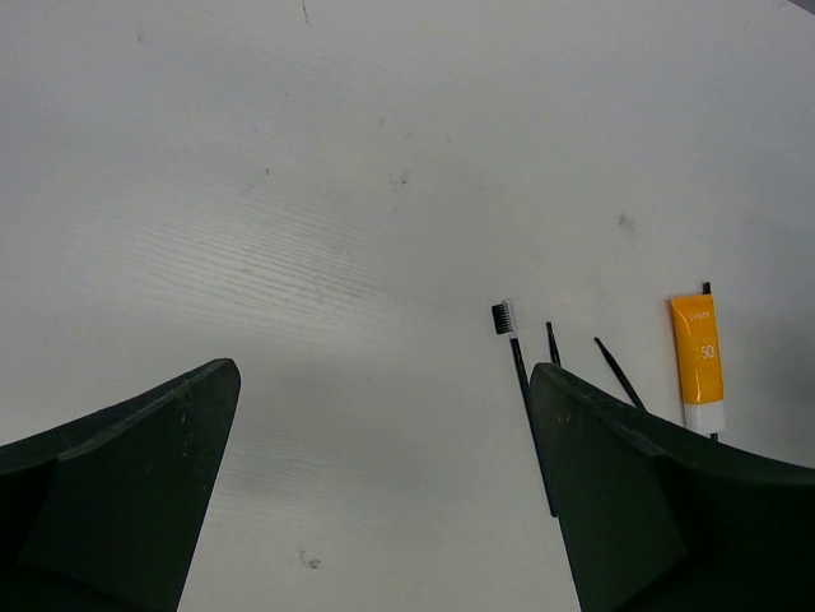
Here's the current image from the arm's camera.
> Which direction in the camera image, left or right, would you advise sending the gripper so it ends up nearer the black brush at <502, 311>?
(A) left (B) right
B
> If a plan requires the orange-and-white tube at <694, 311> to be left of the gripper in the camera view, is that requirement met?
(A) no (B) yes
A
> From the viewpoint of someone facing the lens, which side is the orange-and-white tube at <694, 311> on when compared to the black brush at <502, 311>, left or right?
(A) left (B) right
A
